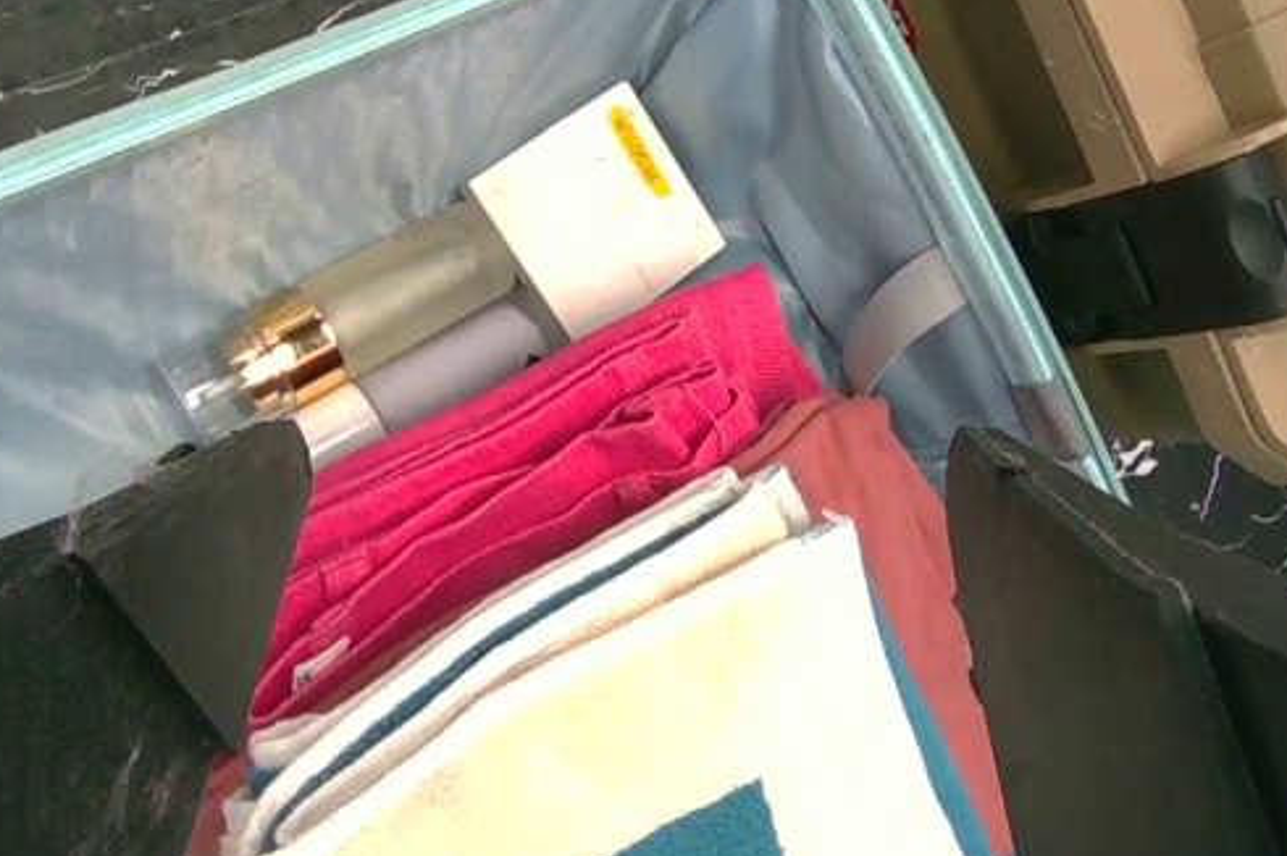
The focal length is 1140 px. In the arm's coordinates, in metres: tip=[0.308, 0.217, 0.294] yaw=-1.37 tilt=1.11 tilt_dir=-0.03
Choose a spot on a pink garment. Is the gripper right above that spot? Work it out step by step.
Pink garment: at (833, 442)
Spot straight below the gripper: (356, 494)
Gap right in the picture ≈ 0.146 m
Gap up in the picture ≈ 0.017 m
Picture right, in the arm's axes = (cos(yaw), sin(yaw)) = (cos(-1.37), sin(-1.37)) = (0.199, -0.980)
Picture up, in the arm's axes = (-sin(yaw), cos(yaw)) = (0.980, 0.199)
Move = gap right × picture right + gap up × picture up = 0.146 × (0.199, -0.980) + 0.017 × (0.980, 0.199) = (0.046, -0.140) m
Goal = tip + move = (0.308, 0.217) + (0.046, -0.140) = (0.354, 0.077) m
Distance to move = √(0.046² + (-0.140)²) = 0.147 m
Lined up (within 0.02 m)? 0.147 ≥ 0.02, so no
